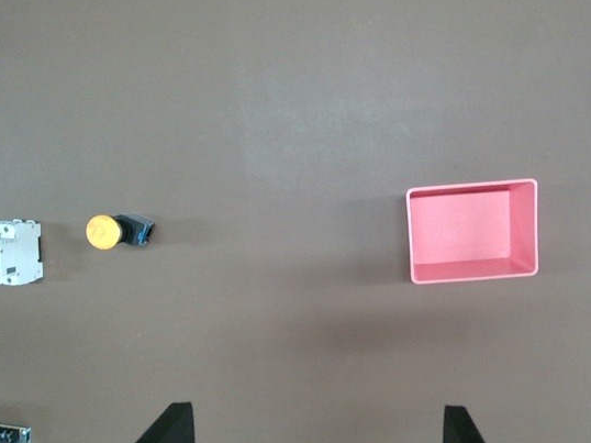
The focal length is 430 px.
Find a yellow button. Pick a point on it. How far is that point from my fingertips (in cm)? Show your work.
Where the fingertips would meet: at (323, 416), depth ≈ 16.4 cm
Yellow button: at (102, 229), depth ≈ 47.8 cm
Ahead = object depth - fingertip depth = 47.8 - 16.4 = 31.4 cm
Right of the fingertips ≈ -27.1 cm
Down from the fingertips ≈ -9.6 cm
Straight-line distance = √(ahead² + right² + down²) = √(31.4² + (-27.1)² + (-9.6)²) = 42.6 cm
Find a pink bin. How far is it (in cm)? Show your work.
Position in the image: (471, 231)
Edges: (409, 235), (536, 227)
Apparent size = √((536 - 409)² + (235 - 227)²) = 127 px
Actual size ≈ 15.1 cm
Distance from the camera = focal length · actual size / apparent size = 430 · 15.1 / 127 = 51.1 cm
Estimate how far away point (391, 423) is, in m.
0.59
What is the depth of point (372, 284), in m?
0.56
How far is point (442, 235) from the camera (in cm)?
54.4
